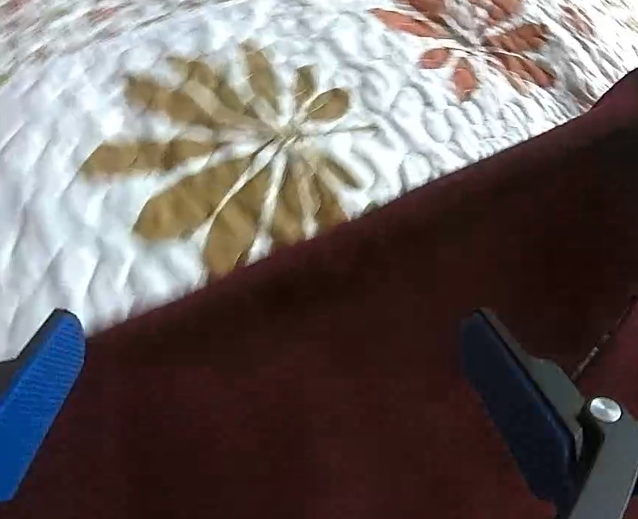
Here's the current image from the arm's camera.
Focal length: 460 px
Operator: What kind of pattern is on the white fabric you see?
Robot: Brown and rust-coloured flowers
Operator: Is the point at 168,387 in front of the point at 437,295, as seen from the camera?
Robot: Yes.
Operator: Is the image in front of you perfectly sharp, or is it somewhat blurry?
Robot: It is somewhat blurry, especially on the left side of the white fabric.
Operator: What's the depth of the white floral quilt at pixel 47,116 in this frame?
Robot: 18.6cm.
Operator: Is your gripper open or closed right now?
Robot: Your gripper is open, with its two fingers spread apart.
Operator: Looking at this photo, is the point at 7,194 farther from the camera than the point at 458,52?
Robot: No.
